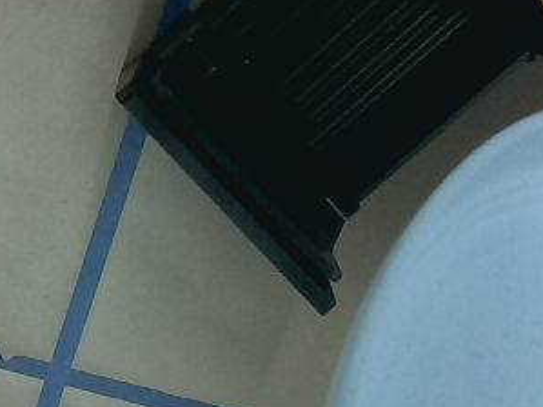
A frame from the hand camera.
(1) Where along the depth axis is the surface at <487, 220>, counting from the camera (cm)?
Solution: That's 20.0 centimetres.
(2) How far is the surface at <120, 22> from me, looking through this camera (cm)?
Solution: Estimated at 38.7 centimetres.
(3) Measure the surface at <120, 22> to the surface at <487, 220>, straight line. Report lengths in cm.
Solution: It's about 23.8 centimetres.
(4) Tell me the distance from the viewpoint to the surface at <135, 149>. Report lengths in cm.
Solution: Somewhere near 40.3 centimetres.
(5) depth of the surface at <17, 46>
Report lengths in cm.
Solution: Roughly 38.2 centimetres from the viewpoint.
